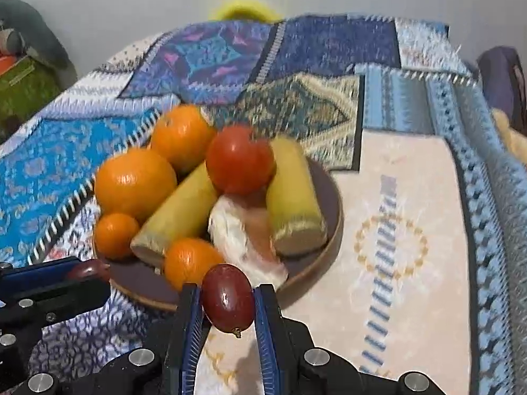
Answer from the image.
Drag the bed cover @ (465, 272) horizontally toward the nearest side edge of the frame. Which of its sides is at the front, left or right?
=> right
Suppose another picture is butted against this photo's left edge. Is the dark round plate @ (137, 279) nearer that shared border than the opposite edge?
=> yes
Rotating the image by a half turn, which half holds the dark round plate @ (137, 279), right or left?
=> right
